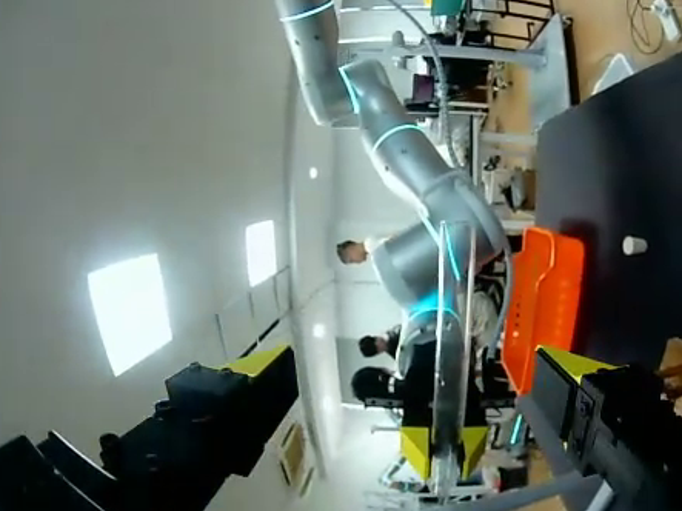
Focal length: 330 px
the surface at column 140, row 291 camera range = 5.5 feet
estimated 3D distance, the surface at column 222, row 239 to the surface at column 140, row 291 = 3.5 feet
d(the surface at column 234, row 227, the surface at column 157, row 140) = 3.9 feet
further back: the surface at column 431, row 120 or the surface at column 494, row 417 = the surface at column 431, row 120
